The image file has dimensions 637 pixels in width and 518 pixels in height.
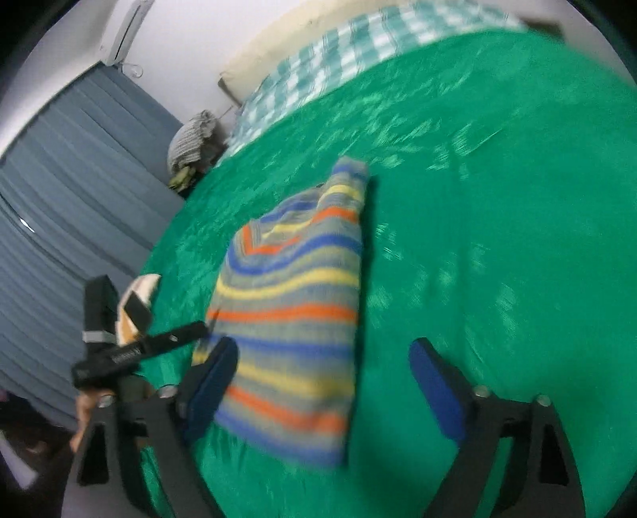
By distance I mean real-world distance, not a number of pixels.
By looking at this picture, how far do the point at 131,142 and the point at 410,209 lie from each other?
244.2cm

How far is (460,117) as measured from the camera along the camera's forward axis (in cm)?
21.3

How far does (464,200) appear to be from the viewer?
0.548ft

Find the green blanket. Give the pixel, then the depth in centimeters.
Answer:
[498,199], 14.7 centimeters

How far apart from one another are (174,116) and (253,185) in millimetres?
2276

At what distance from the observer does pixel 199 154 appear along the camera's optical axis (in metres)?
1.773

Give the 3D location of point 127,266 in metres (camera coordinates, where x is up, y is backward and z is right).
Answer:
(0.048, -1.454, -1.486)

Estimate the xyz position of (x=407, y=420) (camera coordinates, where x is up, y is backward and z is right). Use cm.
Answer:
(-8.7, -12.0, 5.1)

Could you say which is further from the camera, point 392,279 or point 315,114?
point 315,114

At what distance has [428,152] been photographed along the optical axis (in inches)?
8.58

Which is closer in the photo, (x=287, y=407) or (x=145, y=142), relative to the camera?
(x=287, y=407)

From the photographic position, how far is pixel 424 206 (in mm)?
189

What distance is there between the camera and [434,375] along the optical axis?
0.086 metres

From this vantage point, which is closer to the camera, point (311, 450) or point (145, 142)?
point (311, 450)

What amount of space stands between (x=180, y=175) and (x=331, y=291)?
223.0 cm

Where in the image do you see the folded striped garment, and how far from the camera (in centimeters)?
(291,307), 19.0 centimeters

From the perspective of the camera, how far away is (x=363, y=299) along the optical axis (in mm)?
185

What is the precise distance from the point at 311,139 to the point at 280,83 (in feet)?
3.270

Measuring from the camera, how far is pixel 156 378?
1.175 ft
